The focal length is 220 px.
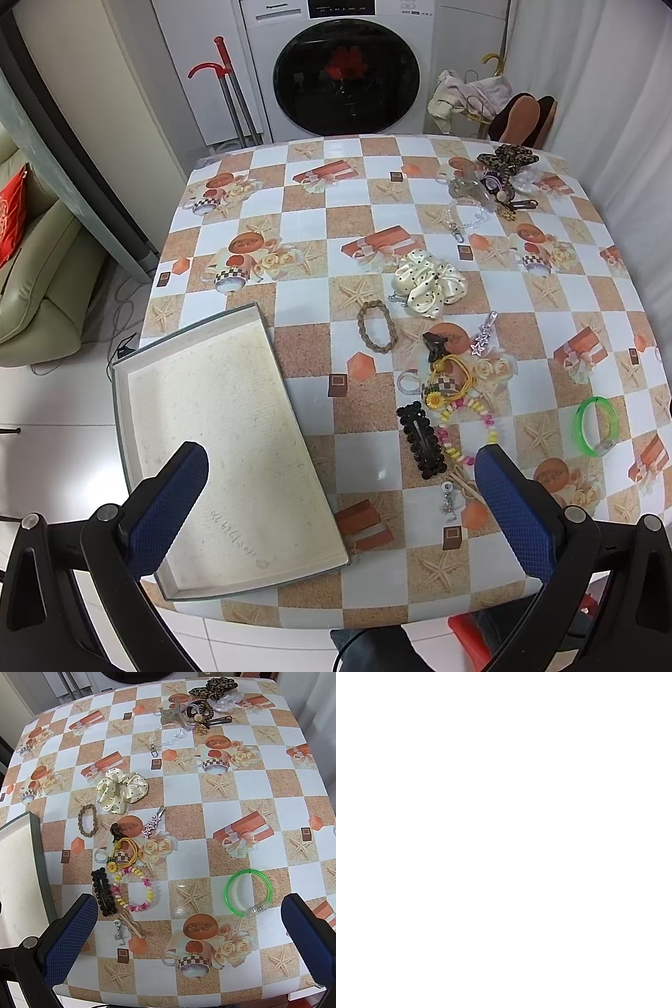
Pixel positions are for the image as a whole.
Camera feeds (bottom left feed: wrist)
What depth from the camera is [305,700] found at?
1.815 feet

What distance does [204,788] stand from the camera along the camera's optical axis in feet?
1.25

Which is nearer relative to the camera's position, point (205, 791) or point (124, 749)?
point (205, 791)

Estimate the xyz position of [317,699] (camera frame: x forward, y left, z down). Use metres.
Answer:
(0.456, -0.457, -0.445)

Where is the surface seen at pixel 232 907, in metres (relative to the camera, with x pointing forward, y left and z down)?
(0.318, -0.099, 0.106)

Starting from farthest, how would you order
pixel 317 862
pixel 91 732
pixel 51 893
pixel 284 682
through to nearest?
1. pixel 284 682
2. pixel 91 732
3. pixel 51 893
4. pixel 317 862

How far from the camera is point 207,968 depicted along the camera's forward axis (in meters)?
0.29

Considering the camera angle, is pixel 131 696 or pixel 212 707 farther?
pixel 131 696

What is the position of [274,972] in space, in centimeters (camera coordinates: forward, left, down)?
(26.8, -16.3, 21.4)

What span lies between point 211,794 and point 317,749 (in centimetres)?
47.4

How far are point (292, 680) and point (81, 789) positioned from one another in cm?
80.7

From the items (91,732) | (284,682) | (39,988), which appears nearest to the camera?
(39,988)

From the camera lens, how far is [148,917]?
13.05 inches

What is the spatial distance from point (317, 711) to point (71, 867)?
2.629ft

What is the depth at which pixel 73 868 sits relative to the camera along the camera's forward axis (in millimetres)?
373

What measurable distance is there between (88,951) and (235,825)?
33.8cm

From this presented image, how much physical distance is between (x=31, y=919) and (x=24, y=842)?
0.16 m

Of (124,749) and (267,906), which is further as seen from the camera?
(124,749)

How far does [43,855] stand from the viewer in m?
0.39

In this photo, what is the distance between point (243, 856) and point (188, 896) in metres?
0.11

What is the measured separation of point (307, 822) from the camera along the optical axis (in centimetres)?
33.7

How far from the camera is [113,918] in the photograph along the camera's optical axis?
1.110 ft

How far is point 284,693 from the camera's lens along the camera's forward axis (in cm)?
62.0
